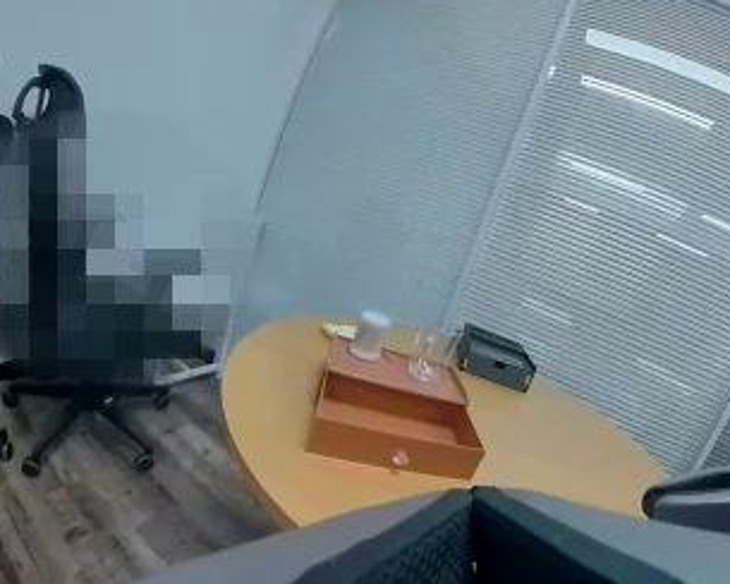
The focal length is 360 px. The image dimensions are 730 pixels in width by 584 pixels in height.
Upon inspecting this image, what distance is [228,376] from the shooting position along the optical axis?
1.884ft

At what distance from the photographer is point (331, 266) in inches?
62.79

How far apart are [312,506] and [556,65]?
1510 mm

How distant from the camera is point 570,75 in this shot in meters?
1.072

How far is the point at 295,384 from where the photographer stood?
2.045 feet

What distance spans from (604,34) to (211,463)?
2.213m

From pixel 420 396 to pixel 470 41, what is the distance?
142.0 cm

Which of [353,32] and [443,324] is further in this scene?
[353,32]

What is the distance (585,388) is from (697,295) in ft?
1.706

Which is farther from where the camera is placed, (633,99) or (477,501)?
(633,99)

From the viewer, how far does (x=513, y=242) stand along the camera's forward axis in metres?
1.204

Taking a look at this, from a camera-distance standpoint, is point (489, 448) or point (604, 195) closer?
point (489, 448)

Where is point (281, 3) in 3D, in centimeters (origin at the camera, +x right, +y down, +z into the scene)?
(-46.4, -135.0, 150.1)

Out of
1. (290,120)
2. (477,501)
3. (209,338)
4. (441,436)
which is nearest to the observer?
(477,501)

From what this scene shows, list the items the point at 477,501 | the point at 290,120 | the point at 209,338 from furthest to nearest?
the point at 209,338
the point at 290,120
the point at 477,501

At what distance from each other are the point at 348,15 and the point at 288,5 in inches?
11.41

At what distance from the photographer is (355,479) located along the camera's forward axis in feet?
1.398

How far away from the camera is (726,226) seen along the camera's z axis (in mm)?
817

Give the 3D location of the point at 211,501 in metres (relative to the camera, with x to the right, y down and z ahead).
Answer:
(-0.553, 0.699, 1.145)

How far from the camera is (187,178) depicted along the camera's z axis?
1.617 meters

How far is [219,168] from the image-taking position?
1.691 metres

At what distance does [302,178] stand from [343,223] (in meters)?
0.326

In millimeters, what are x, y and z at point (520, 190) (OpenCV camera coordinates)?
(544, -375, 1186)
